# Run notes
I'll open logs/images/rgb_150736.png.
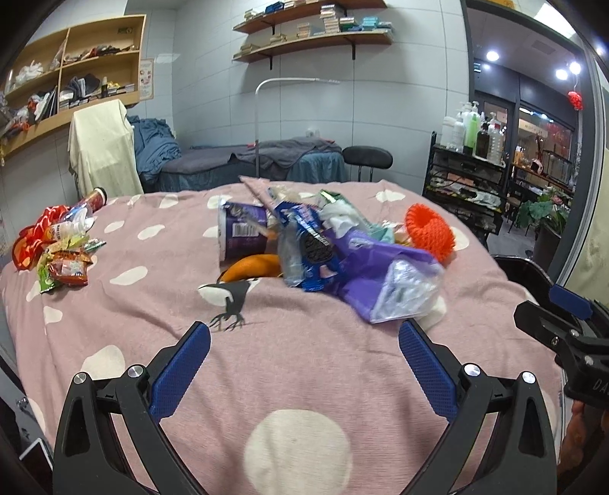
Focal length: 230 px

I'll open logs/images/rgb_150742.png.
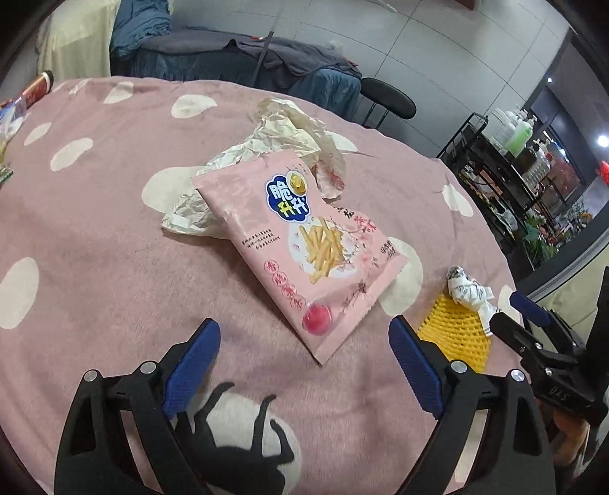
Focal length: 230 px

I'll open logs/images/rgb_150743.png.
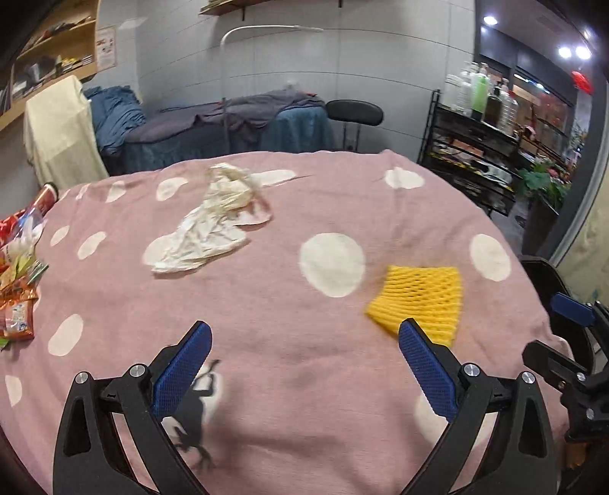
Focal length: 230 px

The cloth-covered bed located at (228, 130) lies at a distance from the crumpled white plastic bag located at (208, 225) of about 27 inches.
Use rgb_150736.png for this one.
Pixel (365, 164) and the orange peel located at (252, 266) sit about 50 inches from each other.
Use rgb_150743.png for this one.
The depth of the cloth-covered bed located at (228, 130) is 30 inches.
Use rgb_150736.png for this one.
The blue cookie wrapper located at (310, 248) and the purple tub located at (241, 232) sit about 4 inches from each other.
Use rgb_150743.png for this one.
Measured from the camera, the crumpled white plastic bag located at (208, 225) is 10 inches away.
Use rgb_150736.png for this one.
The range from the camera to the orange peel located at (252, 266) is 10 inches.
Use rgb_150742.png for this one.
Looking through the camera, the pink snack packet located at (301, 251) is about 5 inches away.
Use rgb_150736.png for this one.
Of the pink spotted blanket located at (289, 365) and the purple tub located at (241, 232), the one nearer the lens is the pink spotted blanket.
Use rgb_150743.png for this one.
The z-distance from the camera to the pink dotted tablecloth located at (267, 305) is 8 inches.
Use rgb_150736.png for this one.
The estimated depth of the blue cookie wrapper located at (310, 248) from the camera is 9 inches.
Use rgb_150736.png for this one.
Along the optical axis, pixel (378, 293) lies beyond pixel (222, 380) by 2 inches.
